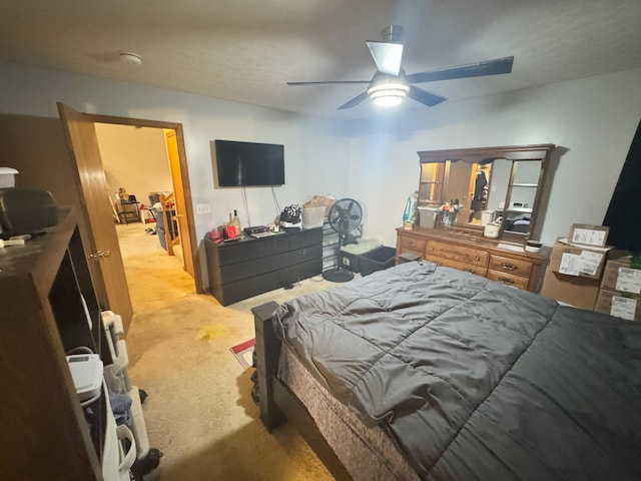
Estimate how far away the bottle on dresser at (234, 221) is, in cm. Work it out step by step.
Opposite edges: (232, 211), (239, 235)
True size ~ 30.5 cm
Size in pixels = sqrt((239 - 232)**2 + (235 - 211)**2) = 25 px
Focal length ~ 260 px
Depth = focal length * true size / size in pixels = 260 * 30.5 / 25 = 317.2 cm
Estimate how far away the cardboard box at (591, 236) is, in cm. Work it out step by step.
Opposite edges: (569, 233), (607, 237)
True size ~ 31.7 cm
Size in pixels = sqrt((607 - 569)**2 + (237 - 233)**2) = 38 px
Depth = focal length * true size / size in pixels = 260 * 31.7 / 38 = 216.9 cm
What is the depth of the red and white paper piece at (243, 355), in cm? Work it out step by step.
Opposite edges: (246, 340), (246, 369)
True size ~ 24.2 cm
Size in pixels = 369 - 340 = 29 px
Depth = focal length * true size / size in pixels = 260 * 24.2 / 29 = 217.0 cm
